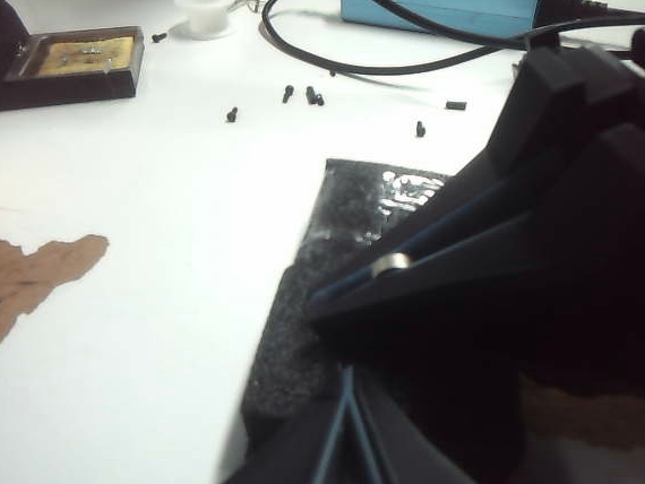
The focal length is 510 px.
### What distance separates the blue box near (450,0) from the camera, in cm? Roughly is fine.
34 centimetres

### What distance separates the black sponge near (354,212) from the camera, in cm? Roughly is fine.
16 centimetres

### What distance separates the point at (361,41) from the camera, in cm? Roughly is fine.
36 centimetres

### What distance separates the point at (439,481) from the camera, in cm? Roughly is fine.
6 centimetres

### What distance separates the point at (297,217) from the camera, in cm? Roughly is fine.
22 centimetres

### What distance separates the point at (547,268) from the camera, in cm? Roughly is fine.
11 centimetres

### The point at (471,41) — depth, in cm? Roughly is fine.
30 centimetres

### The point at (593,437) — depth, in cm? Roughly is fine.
14 centimetres

